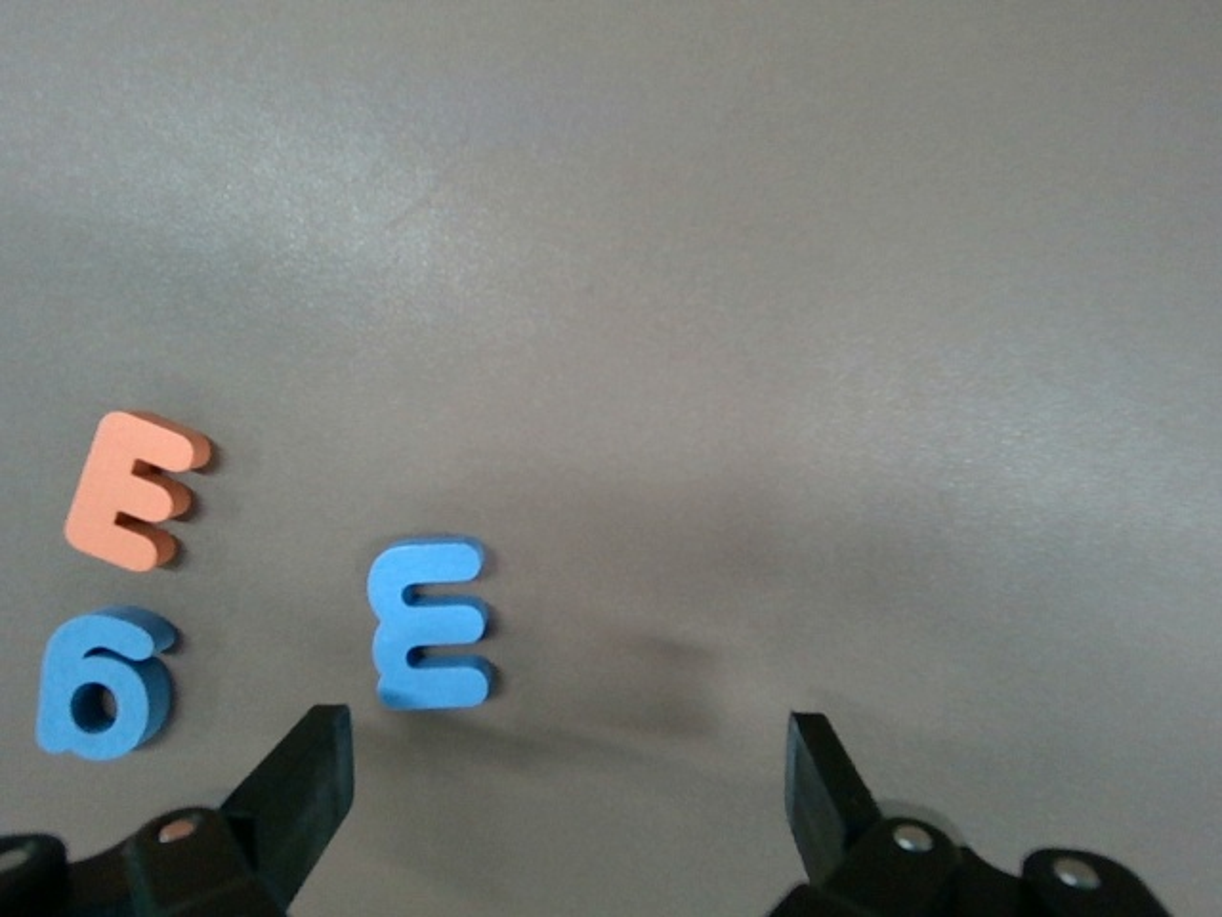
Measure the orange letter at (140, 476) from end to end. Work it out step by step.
Actual span ≈ 3.3 cm
Edge pixels: (110, 563), (161, 419)
Apparent span = √((161 - 110)² + (563 - 419)²) = 153 px
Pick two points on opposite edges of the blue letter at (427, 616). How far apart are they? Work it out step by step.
Actual span ≈ 3.7 cm
Edge pixels: (422, 539), (434, 706)
Apparent span = √((434 - 422)² + (706 - 539)²) = 167 px
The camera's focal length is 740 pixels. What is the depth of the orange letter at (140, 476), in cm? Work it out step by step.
Depth = focal length · actual span / apparent span = 740 · 3.3 / 153 = 16.0 cm
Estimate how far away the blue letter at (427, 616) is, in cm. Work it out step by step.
Depth = focal length · actual span / apparent span = 740 · 3.7 / 167 = 16.4 cm
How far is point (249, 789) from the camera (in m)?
0.117
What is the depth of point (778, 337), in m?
0.163
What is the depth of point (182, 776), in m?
0.170
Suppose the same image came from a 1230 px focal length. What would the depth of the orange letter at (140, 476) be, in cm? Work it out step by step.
Depth = focal length · actual span / apparent span = 1230 · 3.3 / 153 = 26.5 cm
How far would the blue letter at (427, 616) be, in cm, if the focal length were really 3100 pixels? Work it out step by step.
Depth = focal length · actual span / apparent span = 3100 · 3.7 / 167 = 68.7 cm
